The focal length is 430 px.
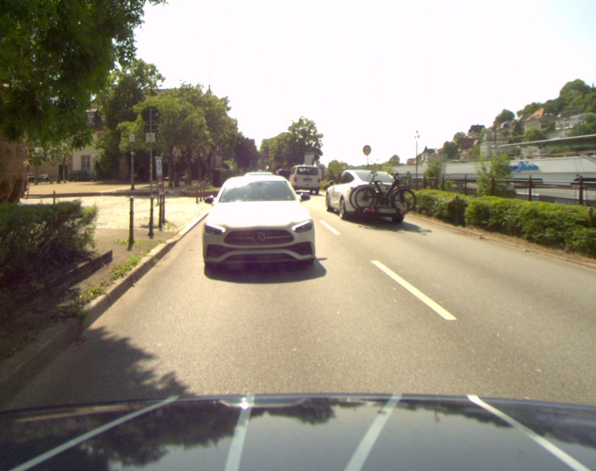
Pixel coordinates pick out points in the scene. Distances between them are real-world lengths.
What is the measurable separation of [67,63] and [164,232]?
732 cm

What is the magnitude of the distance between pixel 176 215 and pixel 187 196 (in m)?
8.33

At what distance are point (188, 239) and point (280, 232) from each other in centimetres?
477

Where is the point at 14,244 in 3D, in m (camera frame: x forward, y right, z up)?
(4.12, -2.87, -0.09)

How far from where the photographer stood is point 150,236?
9.62m

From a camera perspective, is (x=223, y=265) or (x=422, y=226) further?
(x=422, y=226)

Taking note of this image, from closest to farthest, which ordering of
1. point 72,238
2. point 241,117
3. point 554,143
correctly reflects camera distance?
1. point 72,238
2. point 554,143
3. point 241,117

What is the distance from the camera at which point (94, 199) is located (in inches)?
923

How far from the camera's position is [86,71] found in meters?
4.48

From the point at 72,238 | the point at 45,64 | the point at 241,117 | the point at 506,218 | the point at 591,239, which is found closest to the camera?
the point at 45,64

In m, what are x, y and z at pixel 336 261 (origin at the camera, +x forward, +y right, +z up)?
(8.14, 0.63, -0.44)

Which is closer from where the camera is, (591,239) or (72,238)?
(72,238)

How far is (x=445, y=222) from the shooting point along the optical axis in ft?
46.9

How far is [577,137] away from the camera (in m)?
29.1

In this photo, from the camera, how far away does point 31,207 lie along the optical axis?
63.0 ft

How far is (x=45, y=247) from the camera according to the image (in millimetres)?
4787

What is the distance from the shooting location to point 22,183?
38.3 feet

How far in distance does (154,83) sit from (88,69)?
5017 centimetres

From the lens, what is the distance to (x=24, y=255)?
497 cm

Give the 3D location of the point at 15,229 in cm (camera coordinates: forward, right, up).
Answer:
(418, -292, 6)

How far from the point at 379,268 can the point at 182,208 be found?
40.7ft

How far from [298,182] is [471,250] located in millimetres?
19308
